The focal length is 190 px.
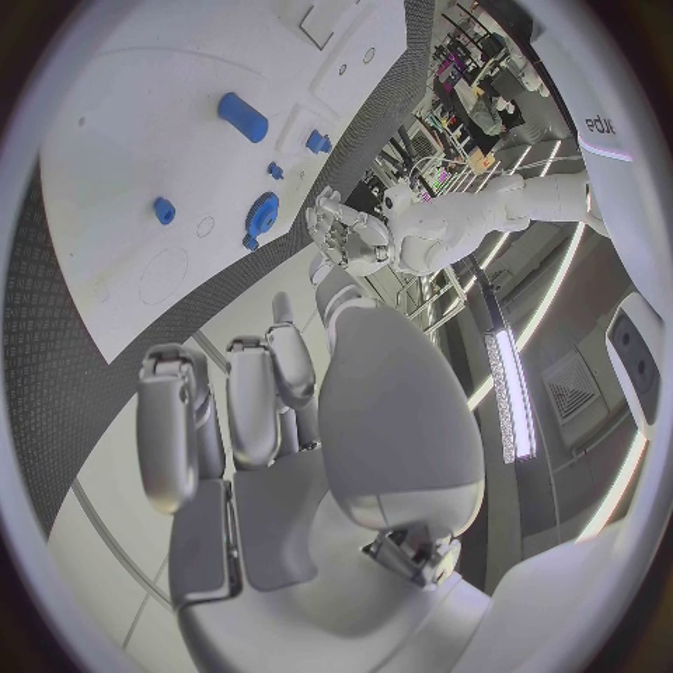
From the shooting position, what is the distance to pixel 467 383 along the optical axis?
1755 millimetres

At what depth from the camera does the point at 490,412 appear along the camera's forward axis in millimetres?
1388

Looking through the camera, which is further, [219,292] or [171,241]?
[219,292]

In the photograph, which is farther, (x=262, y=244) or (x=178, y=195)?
(x=262, y=244)

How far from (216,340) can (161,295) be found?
978 millimetres

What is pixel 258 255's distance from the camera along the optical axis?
1.230ft

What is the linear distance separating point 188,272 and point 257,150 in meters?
0.14

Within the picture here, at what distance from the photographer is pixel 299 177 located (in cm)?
27.8

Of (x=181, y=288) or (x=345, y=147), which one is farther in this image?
(x=345, y=147)

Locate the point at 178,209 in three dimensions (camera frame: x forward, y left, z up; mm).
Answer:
(121, 134, 89)

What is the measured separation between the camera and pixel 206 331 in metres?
1.00

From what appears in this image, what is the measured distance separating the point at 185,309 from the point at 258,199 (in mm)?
171

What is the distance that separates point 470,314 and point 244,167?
9.031 feet

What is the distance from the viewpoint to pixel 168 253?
0.14m

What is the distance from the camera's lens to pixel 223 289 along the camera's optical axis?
32.5cm

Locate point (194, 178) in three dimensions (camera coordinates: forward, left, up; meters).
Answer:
(0.114, 0.115, 0.106)

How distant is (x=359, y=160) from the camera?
467 mm

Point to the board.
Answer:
[126,126]
